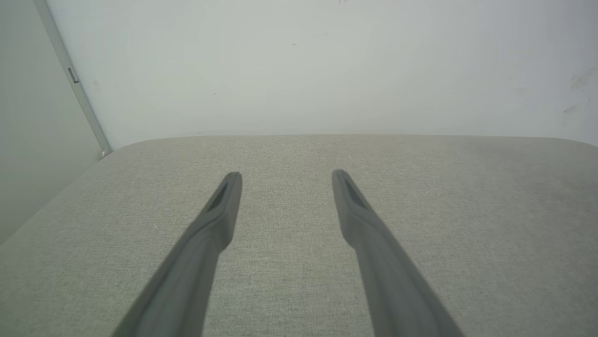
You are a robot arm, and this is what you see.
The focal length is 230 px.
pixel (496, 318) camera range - 185 mm
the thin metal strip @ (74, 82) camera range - 554 mm
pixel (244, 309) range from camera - 188 mm
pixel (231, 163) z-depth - 375 mm
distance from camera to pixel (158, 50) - 544 mm
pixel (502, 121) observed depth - 667 mm
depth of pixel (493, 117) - 659 mm
